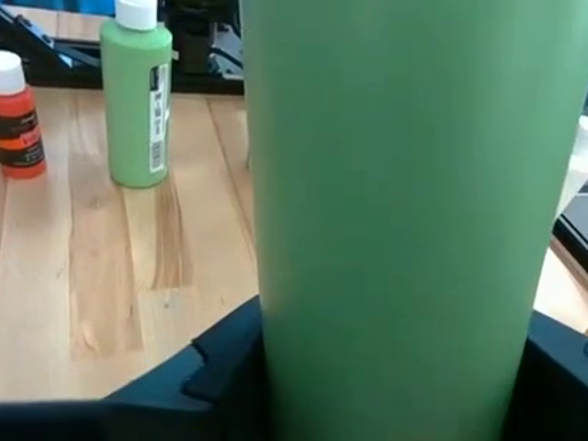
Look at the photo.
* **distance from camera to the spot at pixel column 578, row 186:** 14.5 in
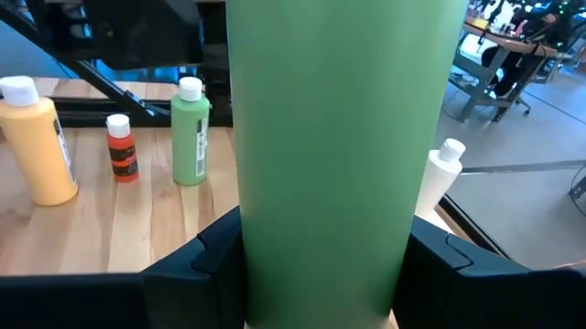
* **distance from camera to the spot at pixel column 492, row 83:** 121.2 in
